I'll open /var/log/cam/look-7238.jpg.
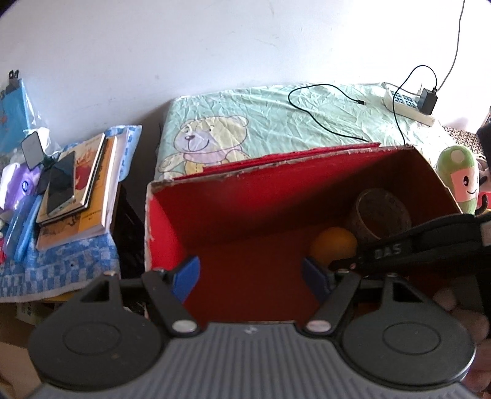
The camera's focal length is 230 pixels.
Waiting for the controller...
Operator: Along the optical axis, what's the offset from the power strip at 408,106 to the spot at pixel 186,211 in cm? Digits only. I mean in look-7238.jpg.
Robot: -25.9
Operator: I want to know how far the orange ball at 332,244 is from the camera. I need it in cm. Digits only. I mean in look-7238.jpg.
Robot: 23.1
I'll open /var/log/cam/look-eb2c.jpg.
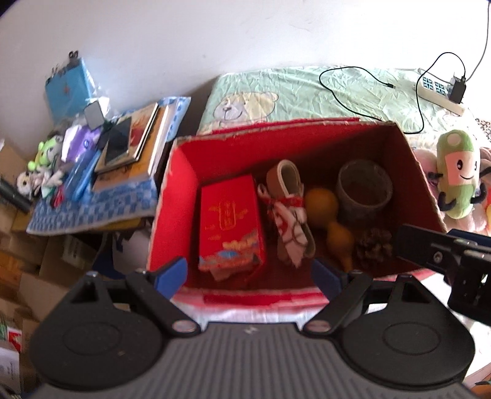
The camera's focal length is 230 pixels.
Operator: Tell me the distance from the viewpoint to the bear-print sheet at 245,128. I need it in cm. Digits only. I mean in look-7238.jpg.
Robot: 44.1
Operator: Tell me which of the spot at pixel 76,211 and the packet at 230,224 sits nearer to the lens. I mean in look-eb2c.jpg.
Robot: packet at 230,224
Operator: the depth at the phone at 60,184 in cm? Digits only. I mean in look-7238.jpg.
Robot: 33.0
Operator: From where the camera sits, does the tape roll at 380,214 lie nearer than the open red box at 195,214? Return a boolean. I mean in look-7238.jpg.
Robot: false
